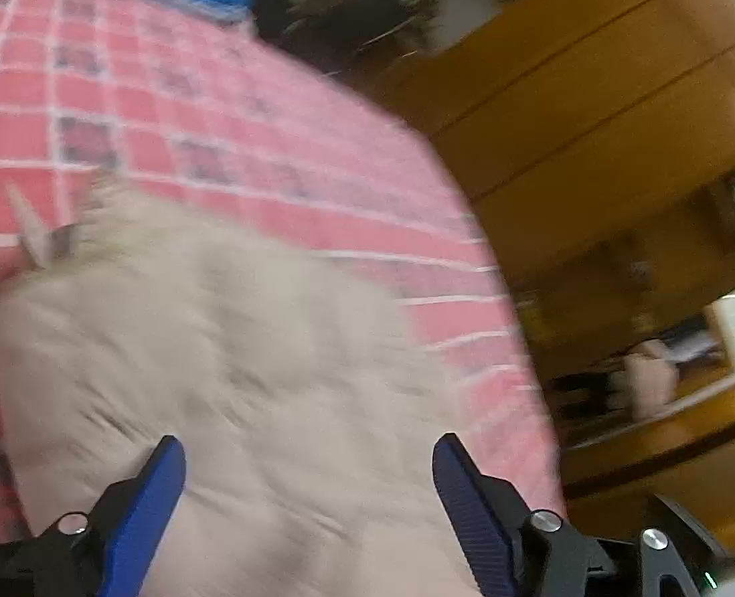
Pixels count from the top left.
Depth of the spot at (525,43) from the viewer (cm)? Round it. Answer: 142 cm
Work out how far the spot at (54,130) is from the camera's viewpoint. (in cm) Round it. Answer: 19 cm
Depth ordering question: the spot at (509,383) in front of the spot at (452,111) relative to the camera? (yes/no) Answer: Yes
